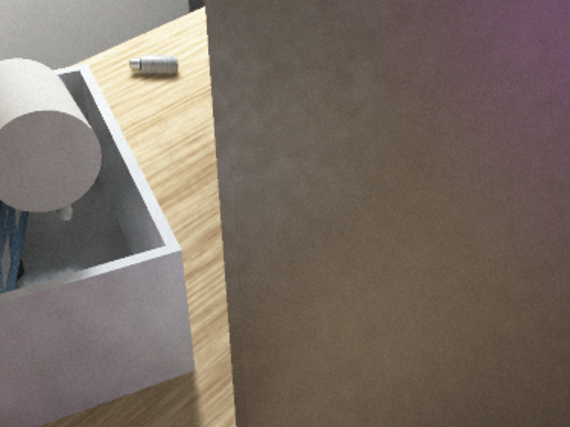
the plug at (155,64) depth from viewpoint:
0.95 m
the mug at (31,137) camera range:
0.57 m
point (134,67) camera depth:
0.96 m
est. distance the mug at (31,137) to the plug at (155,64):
0.40 m
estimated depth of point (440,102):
0.32 m
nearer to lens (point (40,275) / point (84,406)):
Point (84,406)
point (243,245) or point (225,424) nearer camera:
Point (243,245)
